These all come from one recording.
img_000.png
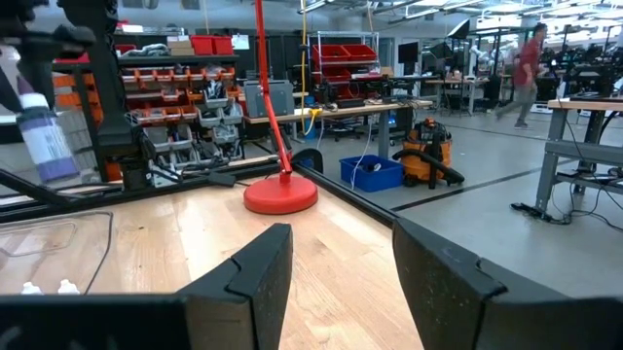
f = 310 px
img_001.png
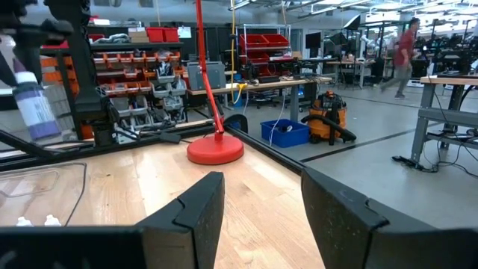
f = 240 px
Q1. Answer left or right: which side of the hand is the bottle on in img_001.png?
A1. Left

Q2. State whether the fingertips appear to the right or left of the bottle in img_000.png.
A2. Right

